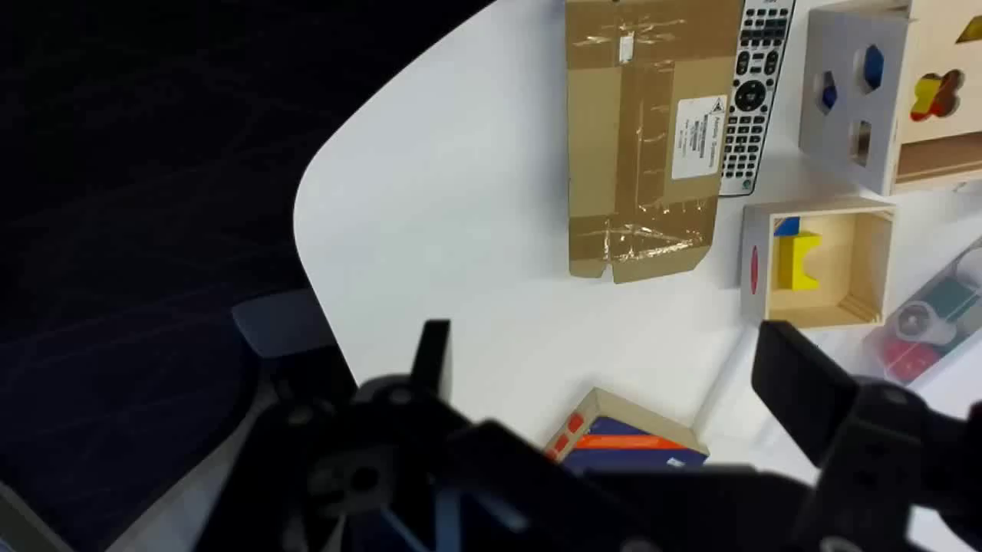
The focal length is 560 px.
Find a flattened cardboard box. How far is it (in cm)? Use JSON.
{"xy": [649, 152], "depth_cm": 53.8}
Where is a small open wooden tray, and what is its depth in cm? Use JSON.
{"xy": [819, 316], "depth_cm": 64.2}
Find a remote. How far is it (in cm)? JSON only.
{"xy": [756, 100], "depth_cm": 55.8}
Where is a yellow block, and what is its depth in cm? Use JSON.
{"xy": [799, 261], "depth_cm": 61.7}
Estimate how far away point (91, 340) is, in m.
1.65
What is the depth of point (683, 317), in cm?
69.5
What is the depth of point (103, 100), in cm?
133.2
